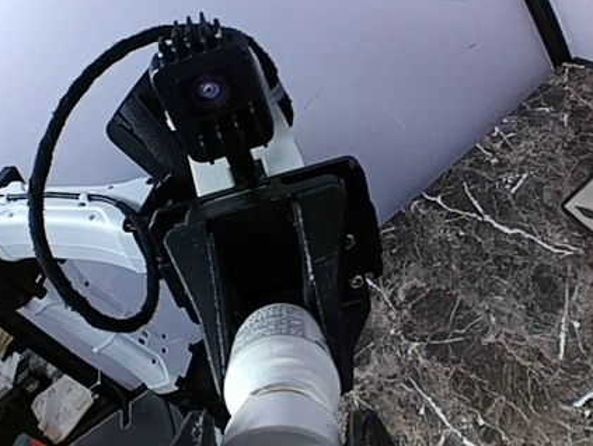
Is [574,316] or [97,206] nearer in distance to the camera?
[97,206]

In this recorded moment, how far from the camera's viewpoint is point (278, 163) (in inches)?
8.64

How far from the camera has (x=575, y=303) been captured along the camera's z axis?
17.77 inches

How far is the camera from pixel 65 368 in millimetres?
750

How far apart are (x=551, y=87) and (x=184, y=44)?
71.6cm

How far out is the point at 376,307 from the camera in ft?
2.080

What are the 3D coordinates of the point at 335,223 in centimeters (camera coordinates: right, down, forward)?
(1.5, 0.0, 18.4)

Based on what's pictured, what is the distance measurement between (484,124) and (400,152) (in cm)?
16.8

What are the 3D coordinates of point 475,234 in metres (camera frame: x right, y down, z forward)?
(0.238, 0.018, 0.608)

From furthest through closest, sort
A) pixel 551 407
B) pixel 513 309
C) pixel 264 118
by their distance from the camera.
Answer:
pixel 513 309 > pixel 551 407 > pixel 264 118

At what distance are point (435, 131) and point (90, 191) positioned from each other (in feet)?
1.849

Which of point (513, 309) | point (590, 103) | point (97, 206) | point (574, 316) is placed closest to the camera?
point (97, 206)

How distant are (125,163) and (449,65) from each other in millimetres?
514

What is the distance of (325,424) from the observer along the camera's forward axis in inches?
3.73

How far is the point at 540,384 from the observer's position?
16.56 inches

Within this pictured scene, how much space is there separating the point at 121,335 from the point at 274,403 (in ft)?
1.481

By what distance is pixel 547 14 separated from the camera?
26.85 inches

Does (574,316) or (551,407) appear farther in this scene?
(574,316)

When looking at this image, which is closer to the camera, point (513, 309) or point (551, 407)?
point (551, 407)

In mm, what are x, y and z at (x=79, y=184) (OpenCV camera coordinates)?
(-309, -52, 634)

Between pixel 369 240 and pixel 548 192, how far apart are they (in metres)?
0.458

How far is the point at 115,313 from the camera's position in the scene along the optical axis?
50.0 cm

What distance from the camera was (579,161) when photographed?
56.1cm
